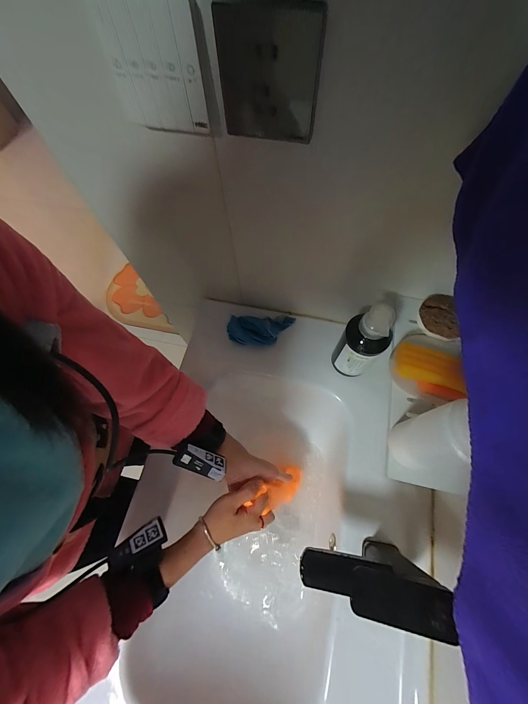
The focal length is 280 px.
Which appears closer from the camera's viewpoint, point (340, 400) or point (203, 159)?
point (203, 159)

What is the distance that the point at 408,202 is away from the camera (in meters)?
0.366

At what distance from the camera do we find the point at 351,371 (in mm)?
515

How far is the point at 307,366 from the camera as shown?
0.555 meters

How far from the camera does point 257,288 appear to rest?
0.558 metres

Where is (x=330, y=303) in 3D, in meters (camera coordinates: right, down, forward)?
(0.132, -0.096, 0.560)

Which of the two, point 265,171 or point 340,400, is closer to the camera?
point 265,171

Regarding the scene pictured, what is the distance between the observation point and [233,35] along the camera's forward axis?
0.763 feet

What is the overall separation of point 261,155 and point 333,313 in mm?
337

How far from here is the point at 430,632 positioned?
10.66 inches

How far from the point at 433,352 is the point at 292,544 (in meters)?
0.431

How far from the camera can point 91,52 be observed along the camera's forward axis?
245 millimetres

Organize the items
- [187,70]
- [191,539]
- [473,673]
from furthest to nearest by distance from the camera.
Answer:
[191,539] > [187,70] > [473,673]

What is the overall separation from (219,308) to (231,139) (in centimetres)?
34.7

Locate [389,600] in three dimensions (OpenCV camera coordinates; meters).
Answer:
(0.132, 0.262, 0.297)

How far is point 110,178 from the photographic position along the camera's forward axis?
391 mm

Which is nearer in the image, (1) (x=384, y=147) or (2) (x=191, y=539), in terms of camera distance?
(1) (x=384, y=147)

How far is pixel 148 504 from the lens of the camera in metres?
0.473

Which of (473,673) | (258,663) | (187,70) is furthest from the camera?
(258,663)

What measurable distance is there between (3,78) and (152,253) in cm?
25.7

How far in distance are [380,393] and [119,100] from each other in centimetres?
51.9

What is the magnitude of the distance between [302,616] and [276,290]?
58.8 cm

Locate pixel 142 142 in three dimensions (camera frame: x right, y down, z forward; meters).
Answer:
(-0.136, -0.234, 0.315)
